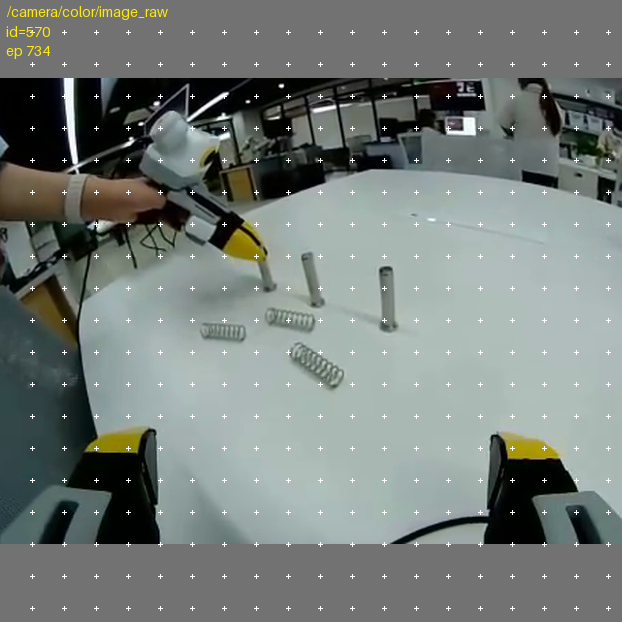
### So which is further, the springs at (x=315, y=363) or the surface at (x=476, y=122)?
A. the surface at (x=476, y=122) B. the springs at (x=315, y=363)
A

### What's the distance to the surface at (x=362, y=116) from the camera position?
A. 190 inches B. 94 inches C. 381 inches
A

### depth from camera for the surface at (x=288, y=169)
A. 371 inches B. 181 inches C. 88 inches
B

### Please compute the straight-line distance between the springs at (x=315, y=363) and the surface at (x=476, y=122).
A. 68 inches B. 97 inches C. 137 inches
C

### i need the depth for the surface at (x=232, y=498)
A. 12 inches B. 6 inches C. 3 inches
B

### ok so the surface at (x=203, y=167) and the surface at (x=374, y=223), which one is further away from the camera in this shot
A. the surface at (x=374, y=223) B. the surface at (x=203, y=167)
A

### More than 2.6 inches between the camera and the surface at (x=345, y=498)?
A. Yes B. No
A

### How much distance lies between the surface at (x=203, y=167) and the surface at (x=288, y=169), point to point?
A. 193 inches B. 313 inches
A

